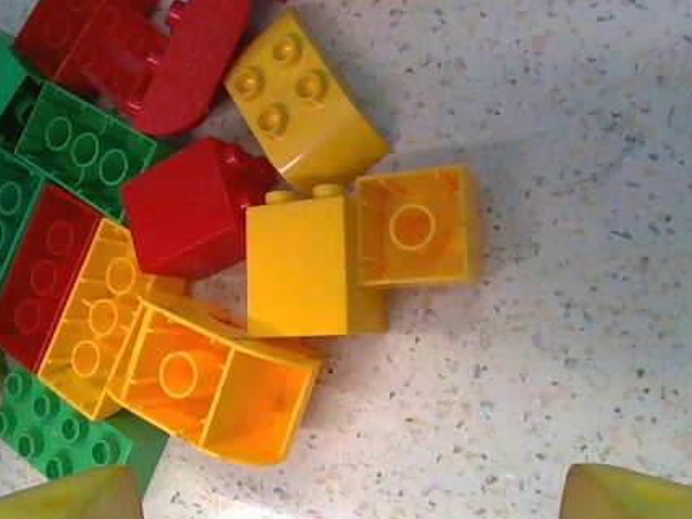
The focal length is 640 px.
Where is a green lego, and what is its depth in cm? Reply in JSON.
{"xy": [8, 188], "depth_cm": 24.5}
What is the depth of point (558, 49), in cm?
18.5
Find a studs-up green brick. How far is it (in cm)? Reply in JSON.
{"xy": [52, 435], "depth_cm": 22.5}
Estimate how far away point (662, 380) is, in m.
0.17
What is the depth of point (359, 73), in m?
0.21
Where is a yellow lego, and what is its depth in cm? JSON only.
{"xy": [311, 128], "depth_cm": 19.4}
